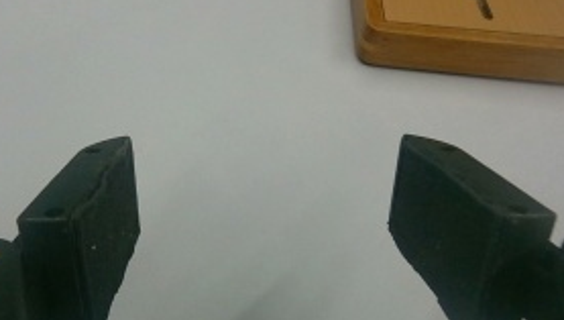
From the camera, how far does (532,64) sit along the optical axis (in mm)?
228

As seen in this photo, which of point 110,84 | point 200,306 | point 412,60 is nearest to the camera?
point 200,306

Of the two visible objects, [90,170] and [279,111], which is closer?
[90,170]

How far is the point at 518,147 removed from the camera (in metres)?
0.206

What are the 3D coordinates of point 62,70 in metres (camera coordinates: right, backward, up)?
(-0.106, -0.206, 0.043)

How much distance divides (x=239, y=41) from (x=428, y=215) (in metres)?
0.166

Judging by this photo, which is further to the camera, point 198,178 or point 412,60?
point 412,60

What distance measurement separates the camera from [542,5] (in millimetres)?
244

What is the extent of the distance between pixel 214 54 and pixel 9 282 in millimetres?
180

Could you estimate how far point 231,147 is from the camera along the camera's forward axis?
18.6cm

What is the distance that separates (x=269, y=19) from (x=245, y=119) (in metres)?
0.080

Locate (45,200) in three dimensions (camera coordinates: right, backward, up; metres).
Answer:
(-0.042, -0.074, -0.007)

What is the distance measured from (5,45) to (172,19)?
8.6cm

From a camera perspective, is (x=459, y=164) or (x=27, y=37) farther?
(x=27, y=37)

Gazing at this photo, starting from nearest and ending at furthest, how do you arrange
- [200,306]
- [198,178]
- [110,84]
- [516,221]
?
[516,221], [200,306], [198,178], [110,84]

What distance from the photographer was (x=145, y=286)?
14.1cm

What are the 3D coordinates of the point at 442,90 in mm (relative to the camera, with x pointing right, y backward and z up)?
(77, -226, 33)

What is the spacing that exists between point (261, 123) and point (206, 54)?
5.5cm

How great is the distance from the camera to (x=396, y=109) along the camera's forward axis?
0.699 ft

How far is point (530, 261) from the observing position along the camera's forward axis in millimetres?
78

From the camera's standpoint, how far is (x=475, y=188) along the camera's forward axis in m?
0.084

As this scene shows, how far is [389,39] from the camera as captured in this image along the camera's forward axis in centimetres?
22.0

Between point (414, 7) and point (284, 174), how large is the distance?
117 mm
